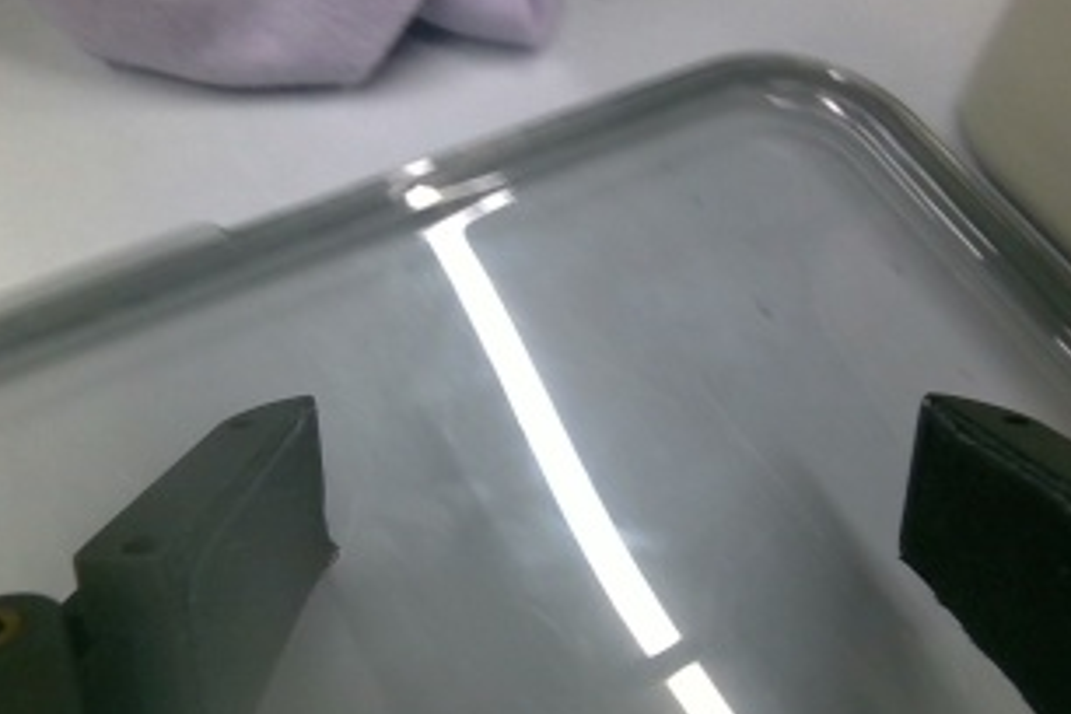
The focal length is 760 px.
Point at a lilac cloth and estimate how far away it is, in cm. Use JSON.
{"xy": [222, 29], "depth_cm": 15.0}
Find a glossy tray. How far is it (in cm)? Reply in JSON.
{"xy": [621, 323], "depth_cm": 12.7}
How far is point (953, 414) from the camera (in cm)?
8.1
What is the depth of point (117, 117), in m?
0.146
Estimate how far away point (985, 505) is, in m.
0.077
